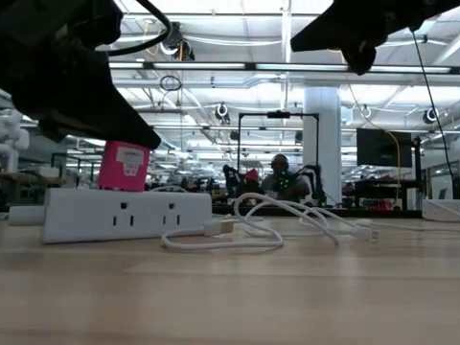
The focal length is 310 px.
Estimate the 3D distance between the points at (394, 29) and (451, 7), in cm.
6.6
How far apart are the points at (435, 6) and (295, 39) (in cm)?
14.9
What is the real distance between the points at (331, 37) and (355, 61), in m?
0.113
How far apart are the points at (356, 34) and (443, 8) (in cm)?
10.3
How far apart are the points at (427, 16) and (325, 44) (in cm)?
11.5
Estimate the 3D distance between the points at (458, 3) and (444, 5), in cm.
2.0
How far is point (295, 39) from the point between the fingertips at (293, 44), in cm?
0.7
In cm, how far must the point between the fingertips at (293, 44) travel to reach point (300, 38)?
1.1
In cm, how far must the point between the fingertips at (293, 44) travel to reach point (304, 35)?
1.5
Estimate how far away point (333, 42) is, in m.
0.337
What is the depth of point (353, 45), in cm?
35.1
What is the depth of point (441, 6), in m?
0.329
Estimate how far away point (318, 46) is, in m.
0.345
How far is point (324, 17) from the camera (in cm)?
33.4
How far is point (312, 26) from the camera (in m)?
0.339
